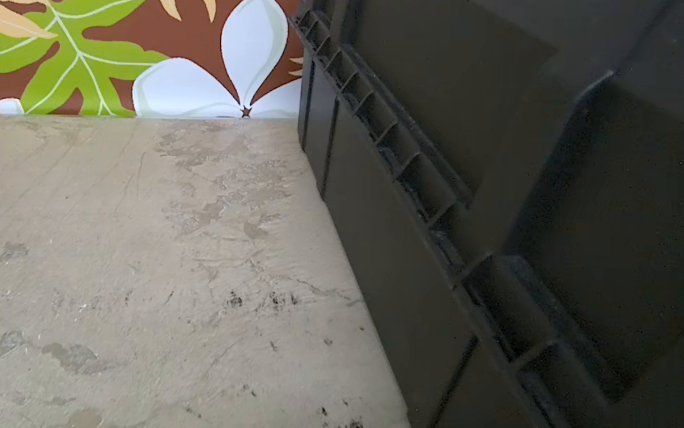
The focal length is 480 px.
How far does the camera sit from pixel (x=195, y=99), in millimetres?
481 mm
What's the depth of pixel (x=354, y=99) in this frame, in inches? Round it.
11 in
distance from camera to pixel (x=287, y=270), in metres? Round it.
0.31 m
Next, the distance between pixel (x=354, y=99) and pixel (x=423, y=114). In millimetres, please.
58 mm
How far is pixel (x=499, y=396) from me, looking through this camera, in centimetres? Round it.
17 cm
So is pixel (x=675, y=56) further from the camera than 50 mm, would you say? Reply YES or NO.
YES
